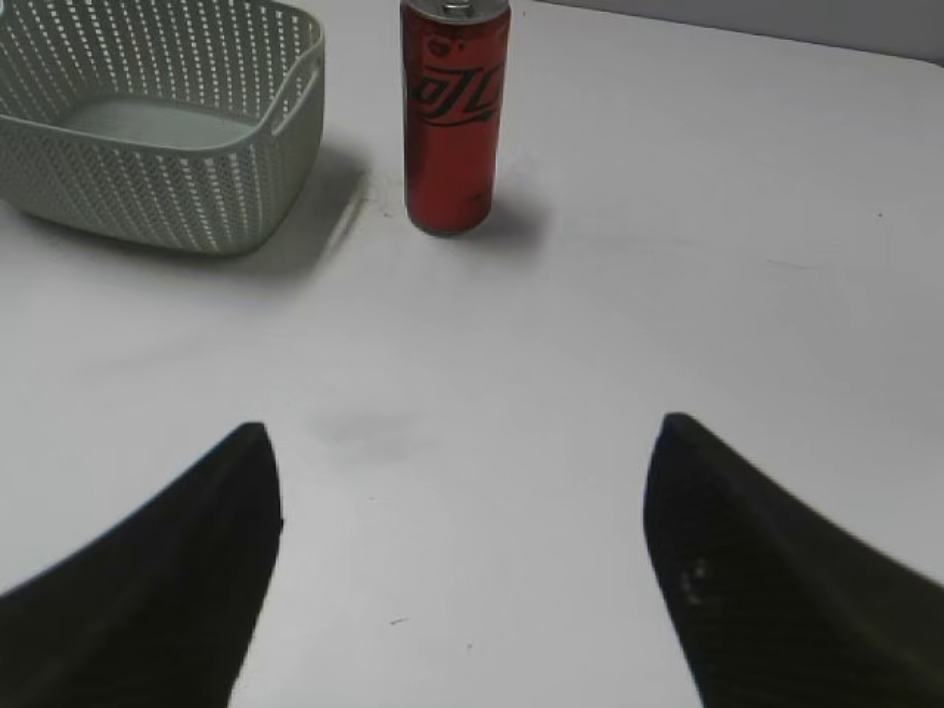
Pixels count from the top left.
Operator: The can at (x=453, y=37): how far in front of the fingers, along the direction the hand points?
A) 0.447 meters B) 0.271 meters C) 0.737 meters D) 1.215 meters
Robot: B
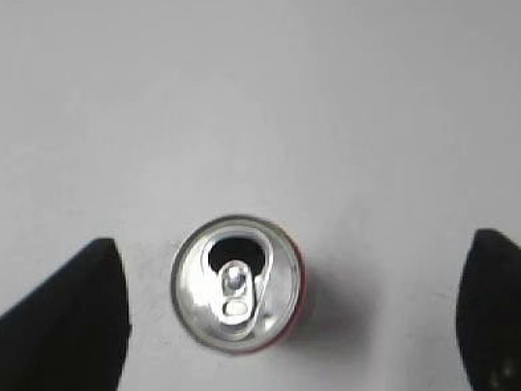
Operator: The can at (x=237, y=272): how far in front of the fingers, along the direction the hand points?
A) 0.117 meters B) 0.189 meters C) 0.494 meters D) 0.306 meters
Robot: A
